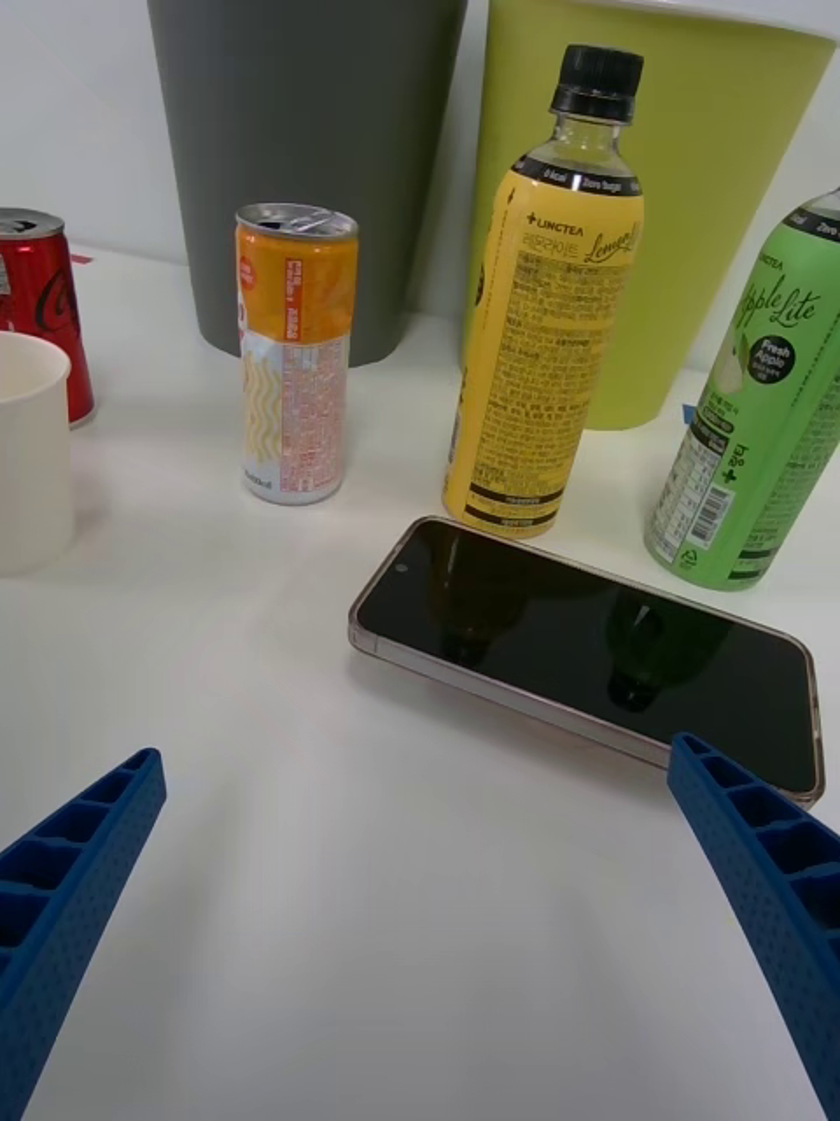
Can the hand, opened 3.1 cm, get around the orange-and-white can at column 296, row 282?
No.
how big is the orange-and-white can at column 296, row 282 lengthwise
Around 13.8 cm.
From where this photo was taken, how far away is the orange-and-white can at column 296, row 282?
Around 28.5 cm.
